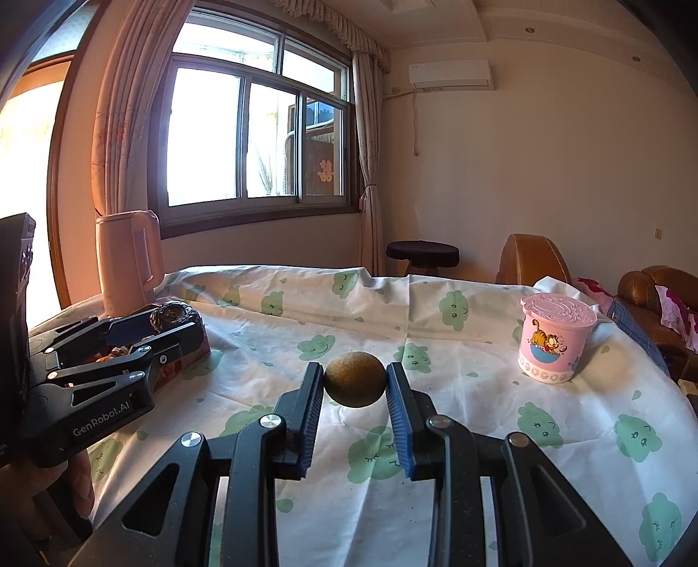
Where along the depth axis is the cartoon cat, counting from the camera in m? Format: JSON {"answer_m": 0.23}
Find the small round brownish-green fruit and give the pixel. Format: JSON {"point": [354, 378]}
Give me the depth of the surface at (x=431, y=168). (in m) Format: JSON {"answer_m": 2.20}
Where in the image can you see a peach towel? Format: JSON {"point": null}
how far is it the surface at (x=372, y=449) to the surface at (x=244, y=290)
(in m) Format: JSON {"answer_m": 0.37}
